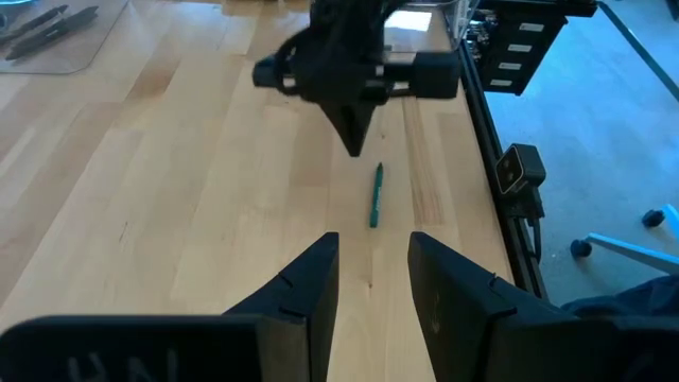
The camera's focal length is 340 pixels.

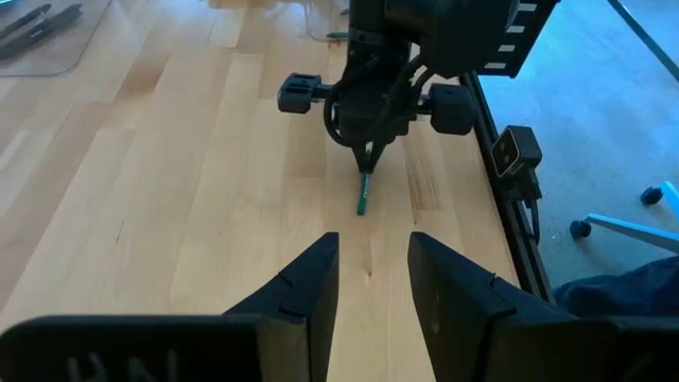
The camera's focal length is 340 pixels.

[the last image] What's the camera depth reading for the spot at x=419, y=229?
0.361 m
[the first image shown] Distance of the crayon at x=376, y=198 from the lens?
0.386 m
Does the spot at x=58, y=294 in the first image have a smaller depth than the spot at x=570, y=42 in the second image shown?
yes
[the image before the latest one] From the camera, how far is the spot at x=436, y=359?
0.083 m
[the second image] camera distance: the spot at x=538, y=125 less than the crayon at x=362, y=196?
no
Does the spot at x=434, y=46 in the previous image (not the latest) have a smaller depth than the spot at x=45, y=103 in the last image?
no
